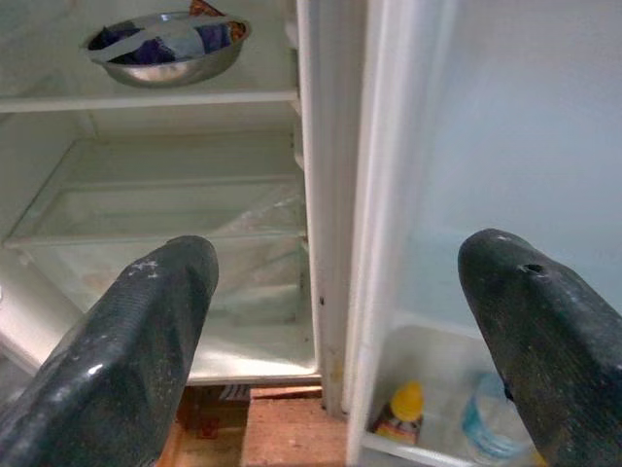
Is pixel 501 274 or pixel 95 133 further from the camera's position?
pixel 95 133

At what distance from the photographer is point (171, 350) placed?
0.072 meters

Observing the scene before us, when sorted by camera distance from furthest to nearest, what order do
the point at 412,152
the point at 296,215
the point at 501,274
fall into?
the point at 296,215
the point at 412,152
the point at 501,274

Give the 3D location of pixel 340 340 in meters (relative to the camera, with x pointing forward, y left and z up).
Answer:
(0.431, -0.031, -0.116)

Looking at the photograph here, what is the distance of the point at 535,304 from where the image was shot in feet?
0.232

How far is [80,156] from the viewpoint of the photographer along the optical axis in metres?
0.627

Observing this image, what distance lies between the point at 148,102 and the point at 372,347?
0.295 metres

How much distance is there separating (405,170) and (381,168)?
0.034 ft

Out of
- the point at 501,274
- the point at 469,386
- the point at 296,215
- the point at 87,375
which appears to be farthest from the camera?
the point at 296,215

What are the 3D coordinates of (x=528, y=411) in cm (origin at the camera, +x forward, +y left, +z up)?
(7.5, -4.1, -3.4)

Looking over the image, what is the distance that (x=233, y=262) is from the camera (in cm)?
53.2

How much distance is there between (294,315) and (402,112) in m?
0.536

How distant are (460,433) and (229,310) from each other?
0.364m

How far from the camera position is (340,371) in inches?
18.93

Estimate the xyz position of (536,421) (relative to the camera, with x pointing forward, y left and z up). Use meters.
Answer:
(0.072, -0.041, -0.035)

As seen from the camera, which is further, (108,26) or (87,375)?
(108,26)

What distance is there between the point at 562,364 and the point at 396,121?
99mm

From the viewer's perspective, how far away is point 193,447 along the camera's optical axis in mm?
748

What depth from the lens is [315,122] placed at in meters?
0.248

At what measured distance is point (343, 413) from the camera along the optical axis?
0.580 m

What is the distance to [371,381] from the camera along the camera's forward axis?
0.297 m

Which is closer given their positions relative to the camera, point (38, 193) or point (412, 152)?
point (412, 152)

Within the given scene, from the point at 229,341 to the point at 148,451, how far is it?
23.22 inches
